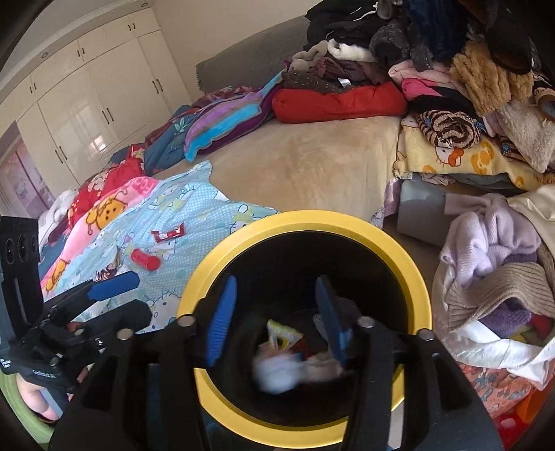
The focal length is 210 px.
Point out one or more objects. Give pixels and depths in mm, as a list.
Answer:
- yellow-rimmed bin (305, 222): 274 mm

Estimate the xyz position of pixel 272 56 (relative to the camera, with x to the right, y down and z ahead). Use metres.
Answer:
(-0.023, -1.280, 1.206)

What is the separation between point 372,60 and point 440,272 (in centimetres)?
75.3

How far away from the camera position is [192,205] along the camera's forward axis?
45.1cm

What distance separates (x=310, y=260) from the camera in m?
0.298

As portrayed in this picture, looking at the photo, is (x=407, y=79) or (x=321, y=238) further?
(x=407, y=79)

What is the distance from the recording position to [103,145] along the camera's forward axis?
75.08 inches

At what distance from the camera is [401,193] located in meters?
0.629

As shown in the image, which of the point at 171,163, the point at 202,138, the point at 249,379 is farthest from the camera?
the point at 171,163

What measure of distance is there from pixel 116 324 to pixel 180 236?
0.342 meters

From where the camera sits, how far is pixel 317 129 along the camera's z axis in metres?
0.639

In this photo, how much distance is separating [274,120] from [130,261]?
2.644 feet

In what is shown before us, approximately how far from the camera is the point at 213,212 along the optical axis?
0.402 meters

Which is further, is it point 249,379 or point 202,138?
point 202,138

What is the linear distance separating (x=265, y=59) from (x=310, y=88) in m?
1.000

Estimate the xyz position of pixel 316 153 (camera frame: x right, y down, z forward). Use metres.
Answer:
(0.103, -0.190, 0.510)

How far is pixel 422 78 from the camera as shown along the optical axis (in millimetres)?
422

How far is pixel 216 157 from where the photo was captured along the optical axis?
2.417 feet
